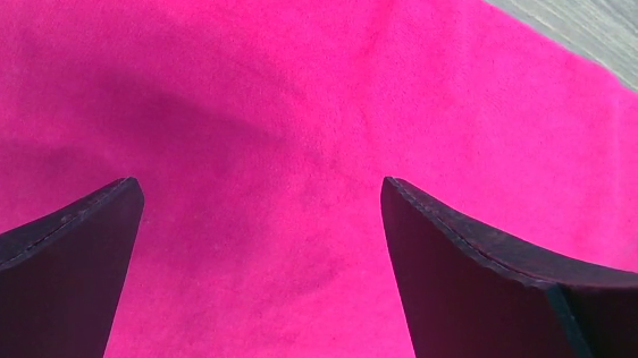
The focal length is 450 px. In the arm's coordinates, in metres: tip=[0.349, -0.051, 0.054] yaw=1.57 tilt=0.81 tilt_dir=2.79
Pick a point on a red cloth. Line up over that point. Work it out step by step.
Red cloth: pixel (210, 31)
Where the gripper would land: (231, 164)
Error right in the image ≈ -0.008 m
Error up in the image ≈ 0.054 m
Image right, in the arm's axes = (cos(yaw), sin(yaw)) = (cos(1.57), sin(1.57)) = (0.001, 1.000)
Image up, in the arm's axes = (-sin(yaw), cos(yaw)) = (-1.000, 0.001)
Move = error right * image right + error up * image up = -0.008 * (0.001, 1.000) + 0.054 * (-1.000, 0.001) = (-0.054, -0.008) m
Goal = tip + move = (0.349, -0.051) + (-0.054, -0.008) = (0.295, -0.059) m
Length of the move = sqrt((-0.054)^2 + (-0.008)^2) = 0.055 m
Lined up before the move (within 0.02 m)? 0.055 >= 0.02, so no
